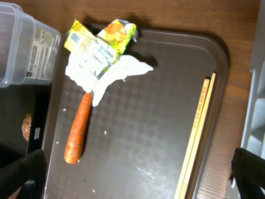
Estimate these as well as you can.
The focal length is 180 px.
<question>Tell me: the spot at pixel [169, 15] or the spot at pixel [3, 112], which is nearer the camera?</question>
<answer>The spot at pixel [169, 15].</answer>
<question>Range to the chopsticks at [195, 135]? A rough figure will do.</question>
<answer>257 millimetres.</answer>
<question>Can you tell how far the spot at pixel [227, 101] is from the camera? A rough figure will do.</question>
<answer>243 millimetres.</answer>
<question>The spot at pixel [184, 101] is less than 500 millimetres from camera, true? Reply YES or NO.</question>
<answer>YES.</answer>
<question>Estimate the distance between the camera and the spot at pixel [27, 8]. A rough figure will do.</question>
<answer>413 millimetres.</answer>
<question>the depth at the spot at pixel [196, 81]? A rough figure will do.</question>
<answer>258 millimetres.</answer>
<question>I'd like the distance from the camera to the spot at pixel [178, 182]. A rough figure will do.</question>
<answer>269 millimetres.</answer>
